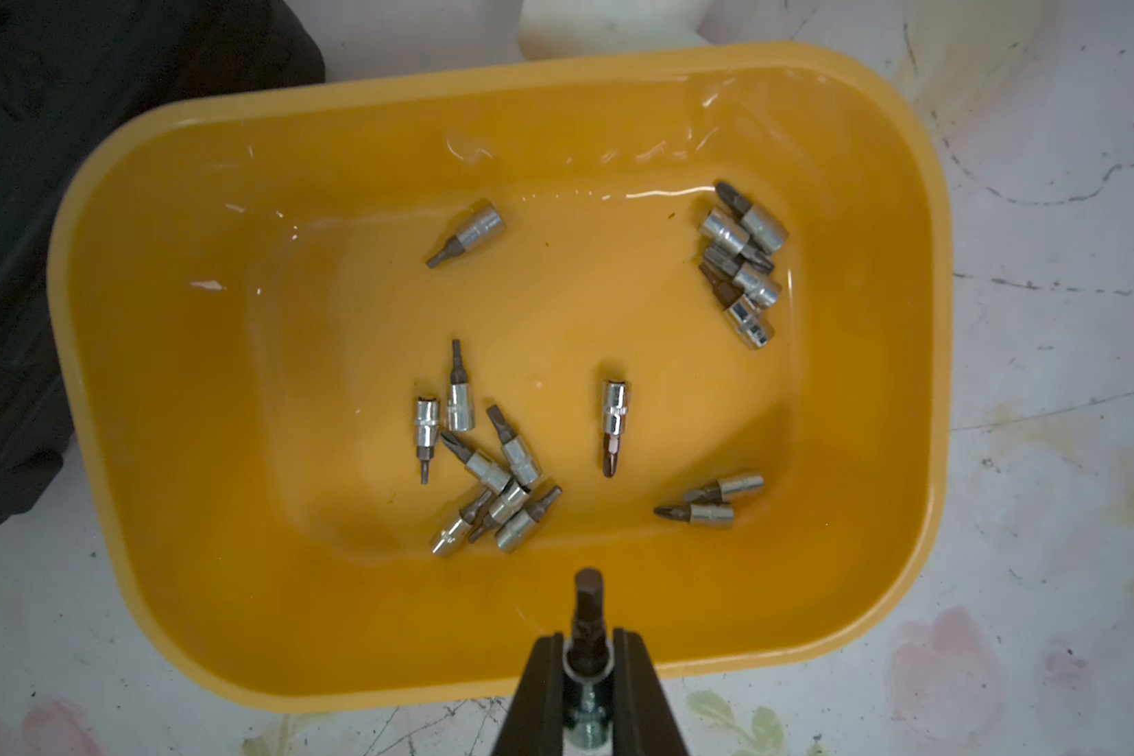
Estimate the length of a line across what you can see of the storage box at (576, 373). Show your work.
Actual span: about 24.4 cm
Opposite edges: (76, 427), (952, 333)
Span in pixels = sqrt((952 - 76)^2 + (427 - 333)^2) = 881 px
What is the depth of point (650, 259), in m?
0.185
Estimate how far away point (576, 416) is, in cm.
19.3
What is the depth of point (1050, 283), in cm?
19.3
